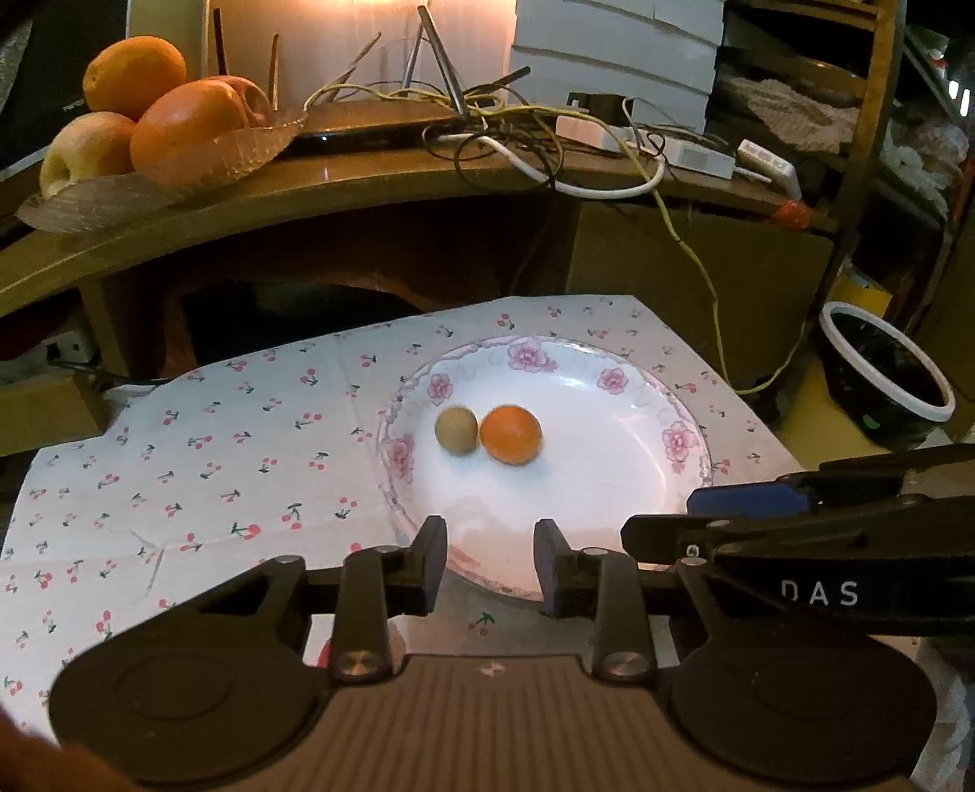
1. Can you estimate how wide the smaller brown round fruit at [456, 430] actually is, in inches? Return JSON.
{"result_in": 1.0}
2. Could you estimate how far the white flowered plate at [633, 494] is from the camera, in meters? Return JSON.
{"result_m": 0.243}
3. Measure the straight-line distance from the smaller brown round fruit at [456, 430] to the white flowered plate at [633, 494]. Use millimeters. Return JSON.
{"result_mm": 104}
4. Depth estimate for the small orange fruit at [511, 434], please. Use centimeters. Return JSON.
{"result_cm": 24.1}
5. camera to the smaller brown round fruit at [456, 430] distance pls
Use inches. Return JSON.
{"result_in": 9.7}
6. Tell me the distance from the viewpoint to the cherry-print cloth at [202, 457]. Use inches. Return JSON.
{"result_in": 9.7}
